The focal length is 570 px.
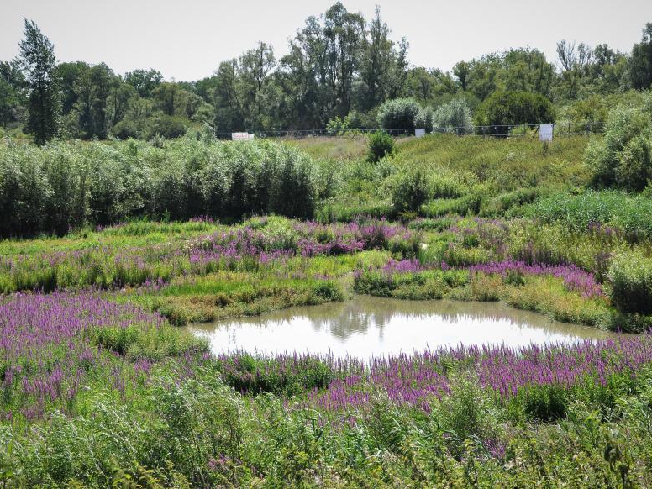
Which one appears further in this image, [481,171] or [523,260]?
[481,171]

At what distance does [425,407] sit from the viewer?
6.27 m

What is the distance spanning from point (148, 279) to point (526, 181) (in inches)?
679

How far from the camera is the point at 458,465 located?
161 inches

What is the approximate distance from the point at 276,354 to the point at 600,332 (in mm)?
6081

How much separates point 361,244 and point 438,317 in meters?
5.60

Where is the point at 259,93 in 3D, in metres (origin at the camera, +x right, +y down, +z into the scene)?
(-9.15, -20.67, 78.48)

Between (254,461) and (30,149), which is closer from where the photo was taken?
(254,461)

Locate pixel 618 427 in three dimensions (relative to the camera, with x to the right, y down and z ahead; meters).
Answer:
(2.47, 1.54, 4.78)

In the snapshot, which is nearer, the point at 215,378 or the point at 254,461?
the point at 254,461

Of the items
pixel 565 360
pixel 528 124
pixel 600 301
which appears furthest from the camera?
pixel 528 124

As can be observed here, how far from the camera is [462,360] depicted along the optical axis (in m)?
8.04

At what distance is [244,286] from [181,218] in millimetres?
8698

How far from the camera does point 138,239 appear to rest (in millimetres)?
18323

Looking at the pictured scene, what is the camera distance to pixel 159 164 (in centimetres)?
2445

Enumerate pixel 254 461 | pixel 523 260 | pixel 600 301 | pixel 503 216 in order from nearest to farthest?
pixel 254 461 → pixel 600 301 → pixel 523 260 → pixel 503 216

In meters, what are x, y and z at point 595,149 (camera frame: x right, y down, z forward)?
(10.72, -3.76, 22.56)

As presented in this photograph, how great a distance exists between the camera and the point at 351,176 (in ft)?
94.8

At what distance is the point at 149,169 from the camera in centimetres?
2248

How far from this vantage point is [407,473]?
4404 millimetres

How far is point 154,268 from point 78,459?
10.1 meters

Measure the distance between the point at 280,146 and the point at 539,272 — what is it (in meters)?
12.7

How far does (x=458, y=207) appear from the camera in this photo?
21.7 m
